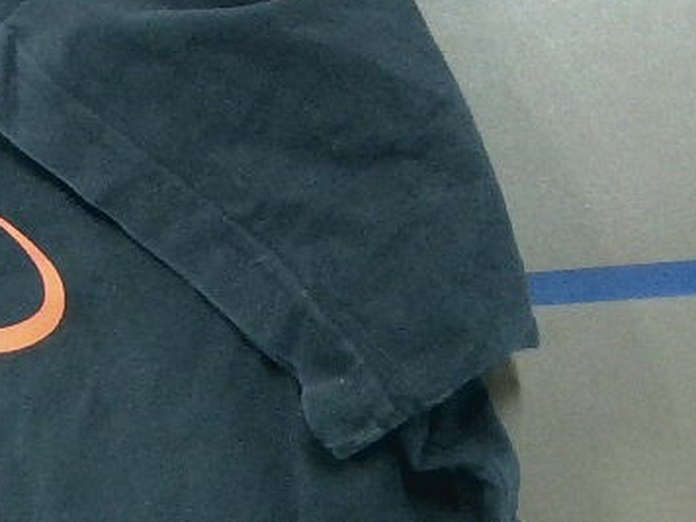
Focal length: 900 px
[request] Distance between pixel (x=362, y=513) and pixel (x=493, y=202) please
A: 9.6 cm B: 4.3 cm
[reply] A
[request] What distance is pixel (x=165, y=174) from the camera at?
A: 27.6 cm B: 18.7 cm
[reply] A
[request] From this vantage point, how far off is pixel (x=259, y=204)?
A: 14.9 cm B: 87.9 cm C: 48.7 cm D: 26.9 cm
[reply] D
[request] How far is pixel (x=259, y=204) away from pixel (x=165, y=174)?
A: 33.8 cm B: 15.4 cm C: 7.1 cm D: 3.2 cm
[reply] D
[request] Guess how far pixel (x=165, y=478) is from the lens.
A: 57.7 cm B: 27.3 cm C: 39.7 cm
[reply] B
